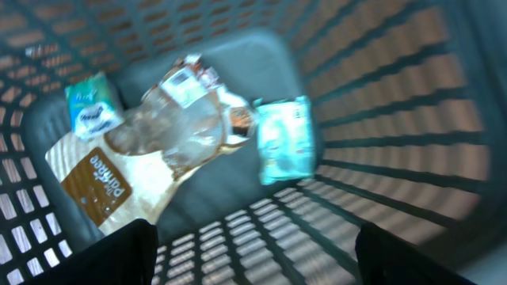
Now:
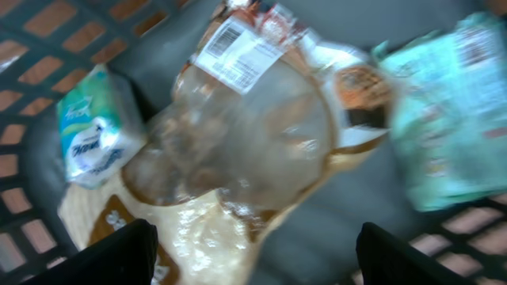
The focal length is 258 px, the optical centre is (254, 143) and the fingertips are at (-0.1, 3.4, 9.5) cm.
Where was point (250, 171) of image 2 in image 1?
[180, 146]
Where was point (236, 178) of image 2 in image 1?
[172, 147]
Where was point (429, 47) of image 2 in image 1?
[280, 106]
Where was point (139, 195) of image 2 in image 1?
[115, 149]
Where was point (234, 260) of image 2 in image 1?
[162, 189]
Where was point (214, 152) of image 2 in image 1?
[162, 134]
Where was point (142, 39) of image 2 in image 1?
[131, 65]
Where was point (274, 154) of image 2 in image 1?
[193, 140]
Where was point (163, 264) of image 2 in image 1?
[121, 187]
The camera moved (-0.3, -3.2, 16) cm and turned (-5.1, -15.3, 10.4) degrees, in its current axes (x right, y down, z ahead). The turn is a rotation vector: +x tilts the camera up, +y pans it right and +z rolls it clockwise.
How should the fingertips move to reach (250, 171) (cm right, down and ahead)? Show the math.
In image 1: (180, 146)
Lens distortion: small
Corrected for the turn = (180, 146) rotated by (5.1, 15.3, -10.4) degrees = (250, 130)
Parallax in y = 130 − 171 = -41 px
Pixels from centre = 130 − 143 = -13 px
Depth = (focal length × move down − pixels from centre × move ahead) / parallax = (258 × (-3.2) − (-13) × 16) / (-41) = (-825.6 − (-208)) / (-41) = -617.6 / (-41) = 15.1 cm
Right of the camera = (x − centre x) × depth / focal length = (250 − 254) × 15.1 / 258 = -0.2 cm
Down from the camera = (y − centre y) × depth / focal length = (171 − 143) × 15.1 / 258 = 1.6 cm
From the fingertips = (right, down, depth) − fingertips = (-0.2, 1.6, 15.1) − (-0.1, 3.4, 9.5) = (-0.1, -1.8, 5.6) cm
Is that point where the fingertips would close? no
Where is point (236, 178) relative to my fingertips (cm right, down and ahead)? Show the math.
In image 1: (172, 147)
Lens distortion: small
Corrected for the turn = (172, 147) rotated by (5.1, 15.3, -10.4) degrees = (243, 132)
Parallax in y = 132 − 178 = -46 px
Pixels from centre = 132 − 143 = -11 px
Depth = (focal length × move down − pixels from centre × move ahead) / parallax = (258 × (-3.2) − (-11) × 16) / (-46) = (-825.6 − (-176)) / (-46) = -649.6 / (-46) = 14.1 cm
Right of the camera = (x − centre x) × depth / focal length = (236 − 254) × 14.1 / 258 = -1.0 cm
Down from the camera = (y − centre y) × depth / focal length = (178 − 143) × 14.1 / 258 = 1.9 cm
From the fingertips = (right, down, depth) − fingertips = (-1.0, 1.9, 14.1) − (-0.1, 3.4, 9.5) = (-0.9, -1.5, 4.6) cm
Is that point where the fingertips would close? no
